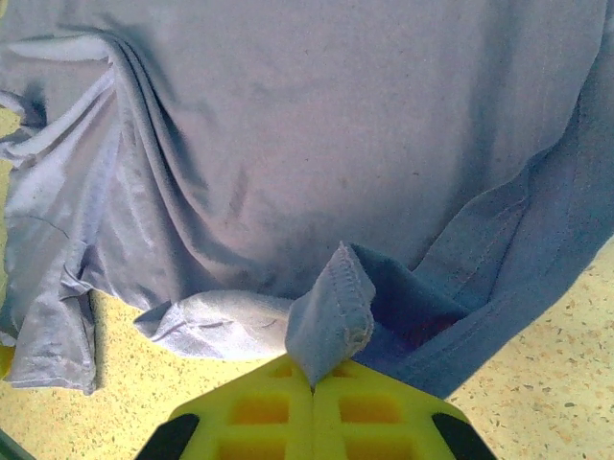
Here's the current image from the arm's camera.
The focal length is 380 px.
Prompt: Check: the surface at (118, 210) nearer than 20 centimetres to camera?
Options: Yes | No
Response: No

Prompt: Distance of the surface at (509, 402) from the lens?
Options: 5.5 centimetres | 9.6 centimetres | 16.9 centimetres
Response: 16.9 centimetres

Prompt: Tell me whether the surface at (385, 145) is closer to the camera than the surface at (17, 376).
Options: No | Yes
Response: Yes

